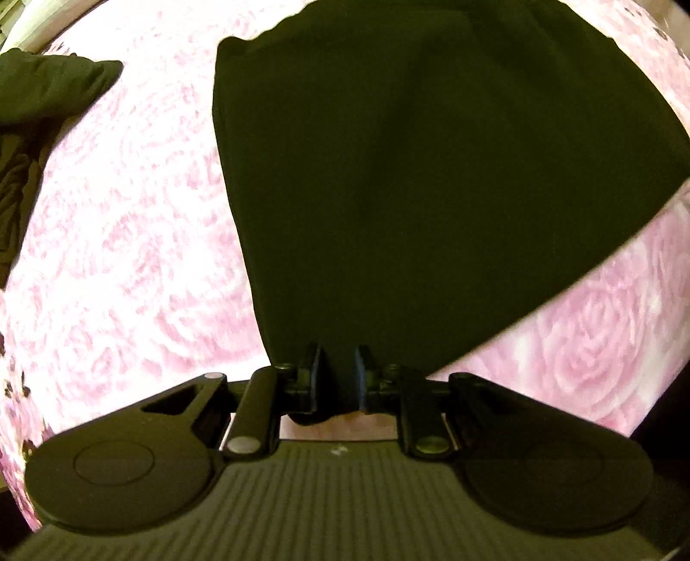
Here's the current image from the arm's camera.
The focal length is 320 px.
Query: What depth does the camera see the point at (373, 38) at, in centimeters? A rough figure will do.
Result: About 20 cm.
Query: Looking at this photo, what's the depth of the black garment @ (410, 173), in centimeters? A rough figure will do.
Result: About 18 cm.
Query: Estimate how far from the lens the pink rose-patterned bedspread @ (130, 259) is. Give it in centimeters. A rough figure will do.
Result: About 20 cm.
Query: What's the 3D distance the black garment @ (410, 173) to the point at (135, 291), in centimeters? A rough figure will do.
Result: About 20 cm.
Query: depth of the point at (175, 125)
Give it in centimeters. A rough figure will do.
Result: About 22 cm.
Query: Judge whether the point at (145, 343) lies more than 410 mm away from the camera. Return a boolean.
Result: False
